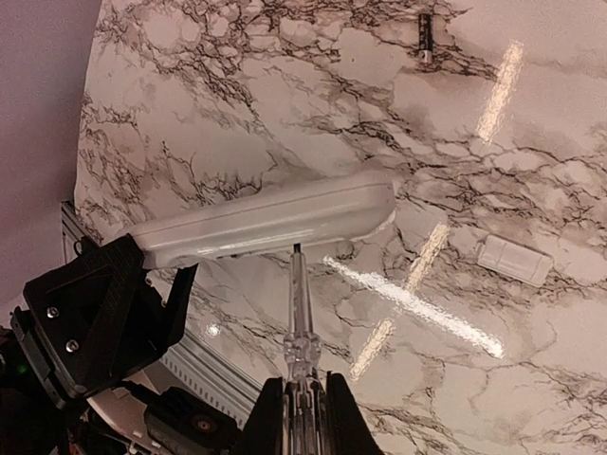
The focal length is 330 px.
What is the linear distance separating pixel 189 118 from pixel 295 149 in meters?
0.134

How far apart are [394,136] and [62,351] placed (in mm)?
248

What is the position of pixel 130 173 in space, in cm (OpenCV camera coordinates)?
(-22.3, -6.9, 39.8)

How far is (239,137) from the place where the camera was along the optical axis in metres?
0.295

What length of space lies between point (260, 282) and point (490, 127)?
0.813 feet

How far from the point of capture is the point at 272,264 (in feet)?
1.012

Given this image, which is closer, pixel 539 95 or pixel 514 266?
pixel 539 95

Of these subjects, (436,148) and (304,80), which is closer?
(436,148)

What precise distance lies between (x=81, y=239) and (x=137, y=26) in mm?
391

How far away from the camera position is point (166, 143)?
0.347 m

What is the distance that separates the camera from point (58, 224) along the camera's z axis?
0.572 m

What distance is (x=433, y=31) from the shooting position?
0.626 ft

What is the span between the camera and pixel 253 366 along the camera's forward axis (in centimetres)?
36.1

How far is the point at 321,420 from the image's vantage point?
75 mm

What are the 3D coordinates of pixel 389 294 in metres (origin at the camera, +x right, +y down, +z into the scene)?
(0.076, 0.057, 0.257)

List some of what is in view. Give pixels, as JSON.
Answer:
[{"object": "clear screwdriver", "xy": [299, 322]}]

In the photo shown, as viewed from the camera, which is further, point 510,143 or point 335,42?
point 335,42

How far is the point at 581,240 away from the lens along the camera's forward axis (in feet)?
0.559
